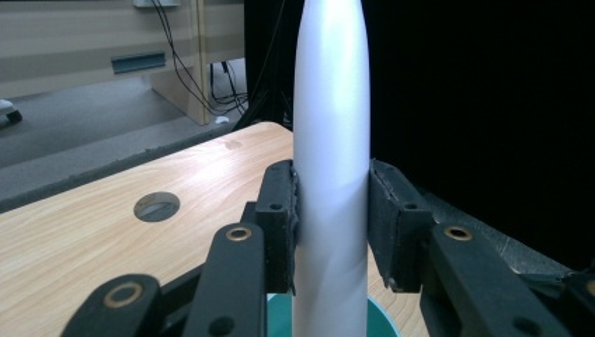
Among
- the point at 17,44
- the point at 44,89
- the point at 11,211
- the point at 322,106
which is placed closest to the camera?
the point at 322,106

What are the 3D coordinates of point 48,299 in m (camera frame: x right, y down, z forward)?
(-0.211, 0.111, 0.255)

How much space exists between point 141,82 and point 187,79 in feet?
2.25

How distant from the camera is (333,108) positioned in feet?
0.28

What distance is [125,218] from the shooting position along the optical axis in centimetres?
33.2

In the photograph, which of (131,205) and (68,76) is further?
(68,76)

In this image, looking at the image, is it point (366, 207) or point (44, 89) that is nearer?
point (366, 207)

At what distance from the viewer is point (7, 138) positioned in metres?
1.33

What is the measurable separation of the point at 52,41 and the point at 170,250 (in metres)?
1.12

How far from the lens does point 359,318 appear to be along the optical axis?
0.316 ft

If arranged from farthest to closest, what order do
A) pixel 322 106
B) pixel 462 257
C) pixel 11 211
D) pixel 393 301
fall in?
pixel 11 211 > pixel 393 301 > pixel 322 106 > pixel 462 257

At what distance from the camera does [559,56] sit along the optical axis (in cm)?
47.1

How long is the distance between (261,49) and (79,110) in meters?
1.07

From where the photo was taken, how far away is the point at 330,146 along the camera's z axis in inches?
3.43

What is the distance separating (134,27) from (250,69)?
1.556 feet

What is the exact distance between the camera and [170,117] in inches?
64.60

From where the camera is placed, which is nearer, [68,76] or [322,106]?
[322,106]

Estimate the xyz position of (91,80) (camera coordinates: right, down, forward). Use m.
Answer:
(-0.789, -0.337, 1.158)

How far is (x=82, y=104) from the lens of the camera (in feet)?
5.36

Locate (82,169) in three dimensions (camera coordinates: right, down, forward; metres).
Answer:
(-0.879, 0.002, 1.233)

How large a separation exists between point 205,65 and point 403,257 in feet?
5.12

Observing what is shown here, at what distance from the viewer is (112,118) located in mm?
1562

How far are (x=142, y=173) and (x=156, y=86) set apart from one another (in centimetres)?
165.6
